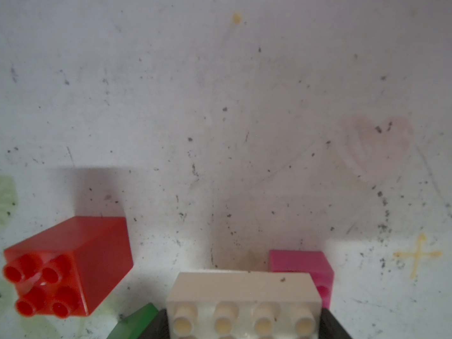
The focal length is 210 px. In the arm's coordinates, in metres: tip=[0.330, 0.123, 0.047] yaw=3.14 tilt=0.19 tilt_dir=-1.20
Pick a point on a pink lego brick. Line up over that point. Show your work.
Pink lego brick: pixel (287, 261)
Spot straight below the gripper: (245, 318)
Gap right in the image ≈ 0.020 m
Gap up in the image ≈ 0.011 m
Image right, in the arm's axes = (cos(yaw), sin(yaw)) = (cos(3.14), sin(3.14)) = (-1.000, 0.002)
Image up, in the arm's axes = (-sin(yaw), cos(yaw)) = (-0.002, -1.000)
Move = gap right × image right + gap up × image up = 0.020 × (-1.000, 0.002) + 0.011 × (-0.002, -1.000) = (-0.020, -0.011) m
New position = tip + move = (0.330, 0.123) + (-0.020, -0.011) = (0.310, 0.112) m
Distance to move = √((-0.020)² + (-0.011)²) = 0.023 m
Lined up before moving (within 0.02 m)? 0.023 ≥ 0.02, so no
